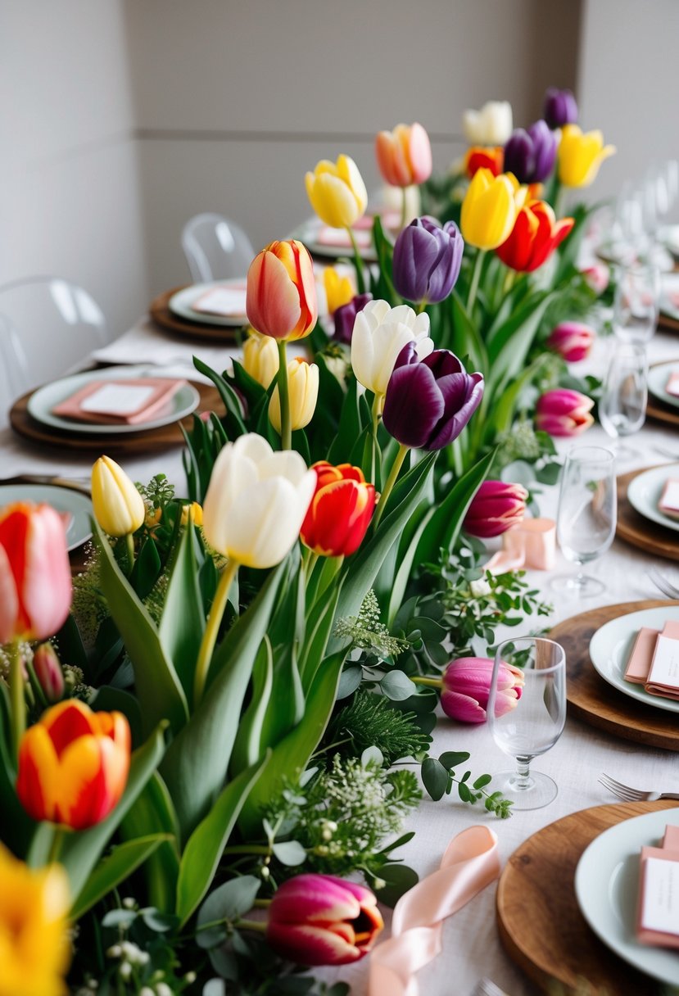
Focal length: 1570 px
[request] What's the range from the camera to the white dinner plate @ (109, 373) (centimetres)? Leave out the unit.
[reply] 227.9
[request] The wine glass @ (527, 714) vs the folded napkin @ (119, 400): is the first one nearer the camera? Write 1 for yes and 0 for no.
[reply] 1
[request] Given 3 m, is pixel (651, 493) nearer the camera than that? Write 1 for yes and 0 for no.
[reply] 1
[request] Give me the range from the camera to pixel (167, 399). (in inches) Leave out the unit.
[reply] 83.6
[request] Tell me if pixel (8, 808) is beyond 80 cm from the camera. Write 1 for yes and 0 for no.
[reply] 1
